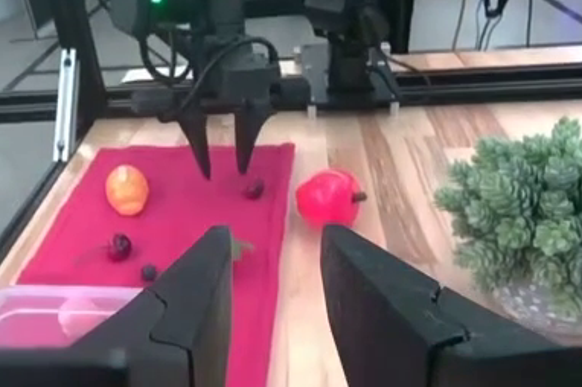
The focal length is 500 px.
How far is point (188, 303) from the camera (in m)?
0.069
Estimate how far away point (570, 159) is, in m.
0.303
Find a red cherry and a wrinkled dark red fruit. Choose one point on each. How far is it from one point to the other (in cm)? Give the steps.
Red cherry: pixel (331, 195), depth ≈ 44.6 cm
Wrinkled dark red fruit: pixel (122, 247), depth ≈ 45.4 cm
Difference in the image plane ≈ 19.6 cm
Depth difference = 45.4 - 44.6 = 0.8 cm
Distance = sqrt(difference in the image plane^2 + depth difference^2) = sqrt(19.6^2 + 0.8^2) = 19.6 cm
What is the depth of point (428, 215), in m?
0.473
